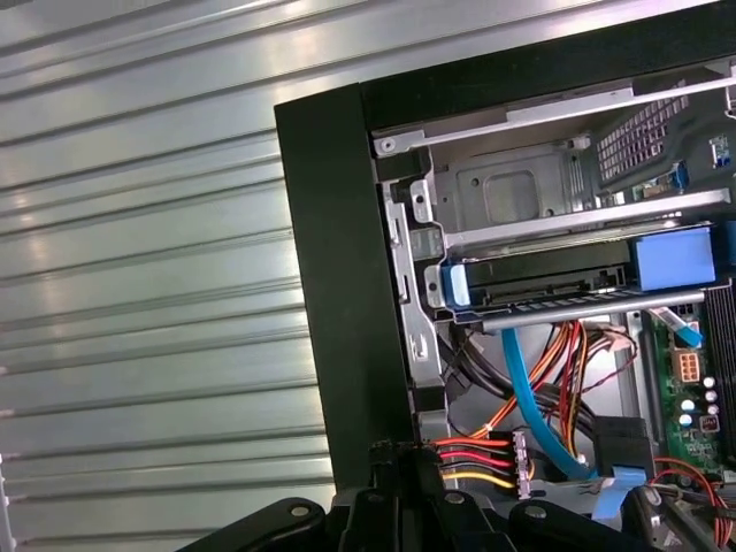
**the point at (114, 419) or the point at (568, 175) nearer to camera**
The point at (568, 175)

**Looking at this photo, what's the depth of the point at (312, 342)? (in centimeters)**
18.1 cm

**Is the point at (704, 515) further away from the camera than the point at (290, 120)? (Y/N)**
Y

